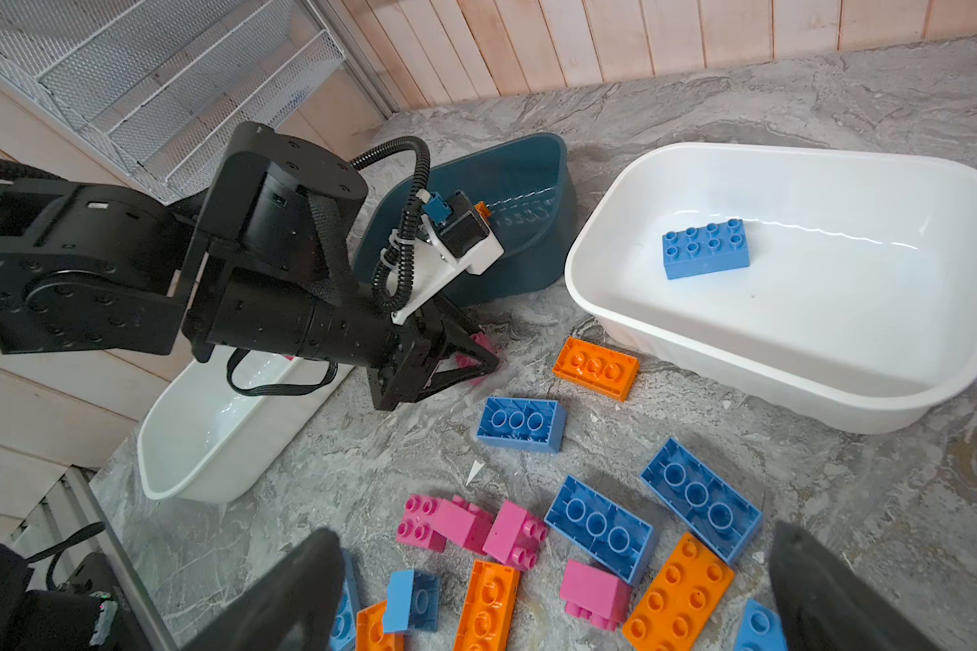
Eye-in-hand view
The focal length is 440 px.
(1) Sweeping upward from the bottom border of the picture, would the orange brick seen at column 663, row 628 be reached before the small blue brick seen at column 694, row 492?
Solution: yes
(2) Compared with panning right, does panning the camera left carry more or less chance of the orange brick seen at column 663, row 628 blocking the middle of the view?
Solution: less
